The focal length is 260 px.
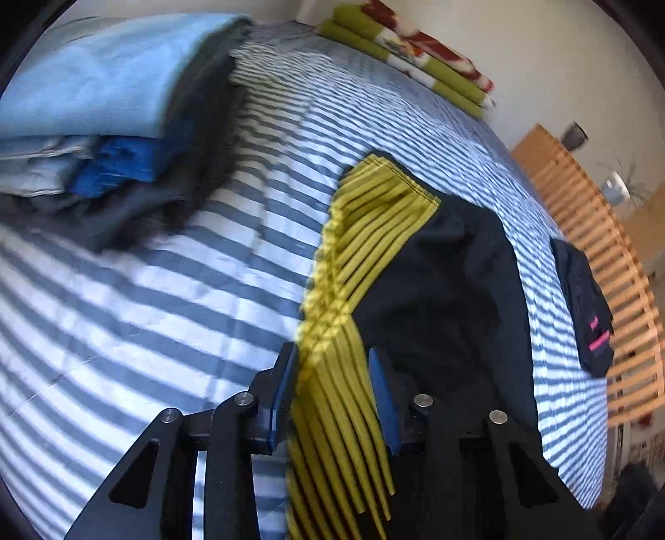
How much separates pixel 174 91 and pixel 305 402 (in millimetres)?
164

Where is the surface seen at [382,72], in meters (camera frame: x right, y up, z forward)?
(0.166, 0.724, 0.647)

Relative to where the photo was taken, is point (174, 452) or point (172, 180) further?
point (172, 180)

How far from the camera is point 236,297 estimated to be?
0.126 m

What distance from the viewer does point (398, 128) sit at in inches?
13.03

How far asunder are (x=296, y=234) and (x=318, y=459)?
13.0cm

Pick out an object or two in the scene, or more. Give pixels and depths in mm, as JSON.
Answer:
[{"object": "bed", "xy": [166, 312], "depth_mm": 106}, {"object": "pants", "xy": [437, 290], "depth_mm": 162}]

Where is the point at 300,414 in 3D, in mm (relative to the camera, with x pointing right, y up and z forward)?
(-16, -63, 110)

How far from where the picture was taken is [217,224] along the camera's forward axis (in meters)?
0.136

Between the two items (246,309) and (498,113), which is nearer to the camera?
(246,309)

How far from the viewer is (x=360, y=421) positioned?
11.5cm

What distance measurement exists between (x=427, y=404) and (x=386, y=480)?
0.078 metres

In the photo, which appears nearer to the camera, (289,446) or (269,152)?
(289,446)

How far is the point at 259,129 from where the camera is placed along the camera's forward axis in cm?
19.6

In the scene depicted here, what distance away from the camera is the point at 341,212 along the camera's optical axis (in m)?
0.177

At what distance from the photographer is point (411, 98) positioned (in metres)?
0.543

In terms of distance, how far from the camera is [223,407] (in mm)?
67

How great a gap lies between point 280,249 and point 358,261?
47 millimetres
